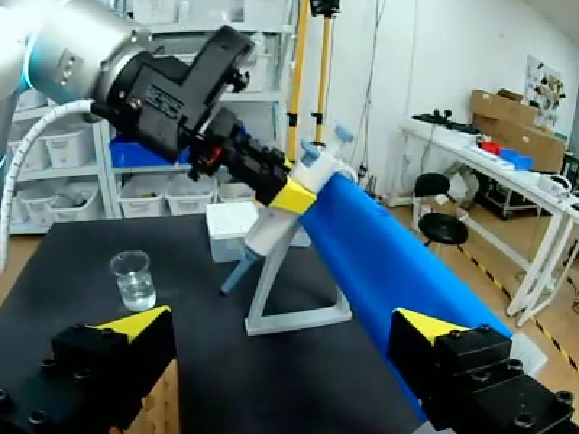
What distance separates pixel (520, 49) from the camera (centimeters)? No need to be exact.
Pixel (520, 49) sits about 255 cm away.
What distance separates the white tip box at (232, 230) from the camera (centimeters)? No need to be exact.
The white tip box at (232, 230) sits about 57 cm away.
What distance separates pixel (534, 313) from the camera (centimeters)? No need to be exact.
Pixel (534, 313) sits about 136 cm away.
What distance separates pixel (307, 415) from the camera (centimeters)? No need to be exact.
Pixel (307, 415) sits about 31 cm away.
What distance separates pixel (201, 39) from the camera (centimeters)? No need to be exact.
Pixel (201, 39) sits about 181 cm away.
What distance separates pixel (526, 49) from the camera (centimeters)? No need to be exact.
Pixel (526, 49) sits about 256 cm away.
